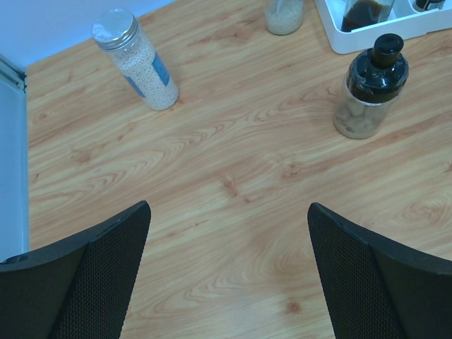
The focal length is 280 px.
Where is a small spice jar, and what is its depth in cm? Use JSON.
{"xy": [283, 13], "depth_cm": 43.3}
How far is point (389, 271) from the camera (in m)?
0.07
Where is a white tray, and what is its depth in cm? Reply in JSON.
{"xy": [407, 22], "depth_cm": 38.3}
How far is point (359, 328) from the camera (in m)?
0.09
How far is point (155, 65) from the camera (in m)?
0.39
